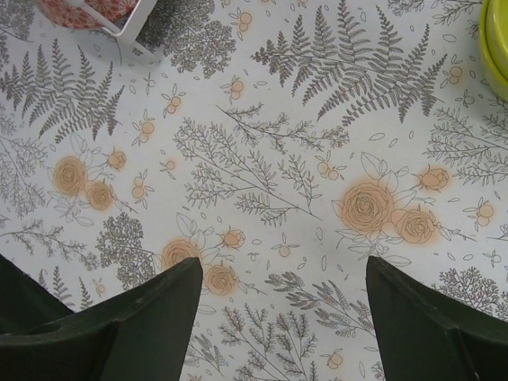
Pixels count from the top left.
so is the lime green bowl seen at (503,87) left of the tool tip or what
nope
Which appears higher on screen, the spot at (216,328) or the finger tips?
The finger tips are higher in the camera image.
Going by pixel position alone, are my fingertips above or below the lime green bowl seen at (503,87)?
The fingertips appear below the lime green bowl seen at (503,87) in the shot.
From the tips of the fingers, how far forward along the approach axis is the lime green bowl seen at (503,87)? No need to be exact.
13 cm in the pointing direction.
